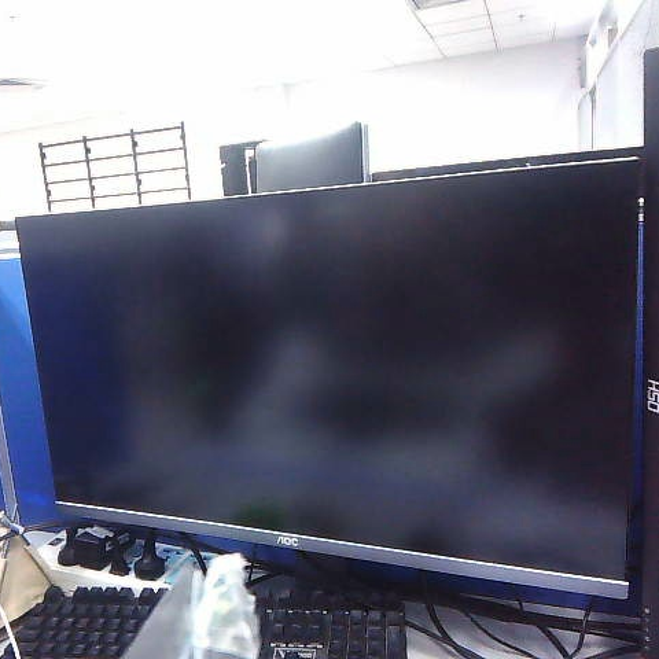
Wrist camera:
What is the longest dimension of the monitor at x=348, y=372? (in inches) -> 24.0 inches
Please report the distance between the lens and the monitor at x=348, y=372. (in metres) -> 0.595 metres
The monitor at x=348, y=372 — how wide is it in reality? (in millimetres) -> 347 millimetres
